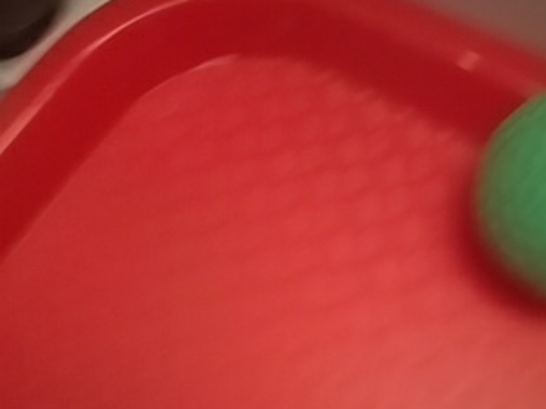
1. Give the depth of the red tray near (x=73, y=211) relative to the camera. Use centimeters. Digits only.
15.0
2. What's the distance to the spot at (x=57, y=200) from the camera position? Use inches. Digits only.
6.0
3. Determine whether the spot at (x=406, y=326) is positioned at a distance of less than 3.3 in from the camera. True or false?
False
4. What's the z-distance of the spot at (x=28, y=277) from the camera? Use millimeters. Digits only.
144
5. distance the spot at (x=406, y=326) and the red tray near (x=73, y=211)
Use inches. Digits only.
3.3
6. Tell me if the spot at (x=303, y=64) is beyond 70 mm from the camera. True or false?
True
